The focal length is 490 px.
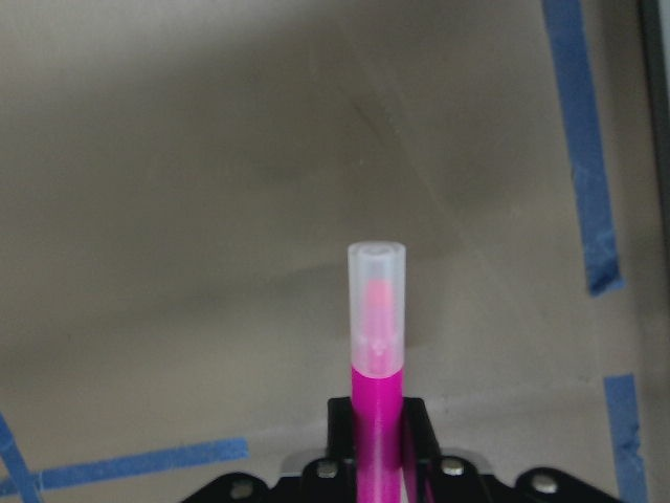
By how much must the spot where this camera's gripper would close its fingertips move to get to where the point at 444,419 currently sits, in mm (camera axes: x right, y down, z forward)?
(27, 4, 19)

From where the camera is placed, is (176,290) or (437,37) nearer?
(437,37)

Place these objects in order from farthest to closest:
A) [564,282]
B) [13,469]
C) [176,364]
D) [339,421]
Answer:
[13,469]
[176,364]
[564,282]
[339,421]

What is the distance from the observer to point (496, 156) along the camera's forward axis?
152 mm

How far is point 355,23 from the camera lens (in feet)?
0.48

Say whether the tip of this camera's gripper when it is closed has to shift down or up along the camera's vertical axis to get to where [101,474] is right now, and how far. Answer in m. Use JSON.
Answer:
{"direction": "down", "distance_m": 0.035}

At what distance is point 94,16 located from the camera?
0.15 metres

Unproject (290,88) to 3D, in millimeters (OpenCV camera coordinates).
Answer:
(-15, -52, 152)

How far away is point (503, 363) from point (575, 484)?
0.226 feet

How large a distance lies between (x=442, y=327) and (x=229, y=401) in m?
0.09

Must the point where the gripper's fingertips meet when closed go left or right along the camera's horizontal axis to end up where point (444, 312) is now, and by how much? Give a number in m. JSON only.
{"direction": "right", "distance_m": 0.024}

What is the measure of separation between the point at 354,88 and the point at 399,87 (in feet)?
0.04

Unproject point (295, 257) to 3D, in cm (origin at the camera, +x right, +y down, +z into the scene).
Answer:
(-1.5, 0.1, 16.7)

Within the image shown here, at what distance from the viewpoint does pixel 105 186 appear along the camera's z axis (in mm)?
167

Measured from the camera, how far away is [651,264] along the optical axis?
0.16 meters

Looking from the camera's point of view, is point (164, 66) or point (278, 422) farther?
point (278, 422)

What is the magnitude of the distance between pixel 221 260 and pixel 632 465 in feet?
0.55

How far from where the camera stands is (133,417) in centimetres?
19.3

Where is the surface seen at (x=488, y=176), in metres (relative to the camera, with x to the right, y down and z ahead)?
(0.048, -0.024, 0.154)

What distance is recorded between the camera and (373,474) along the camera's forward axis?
11.2 centimetres

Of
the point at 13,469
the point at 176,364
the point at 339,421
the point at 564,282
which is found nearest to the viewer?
the point at 339,421

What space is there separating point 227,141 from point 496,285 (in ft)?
0.33

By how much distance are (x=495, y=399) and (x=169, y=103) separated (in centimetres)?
15.2

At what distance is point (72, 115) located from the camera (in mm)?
162

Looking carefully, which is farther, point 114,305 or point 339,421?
point 114,305

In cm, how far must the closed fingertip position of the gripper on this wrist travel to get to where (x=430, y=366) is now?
3.0

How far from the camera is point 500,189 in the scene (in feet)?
0.51
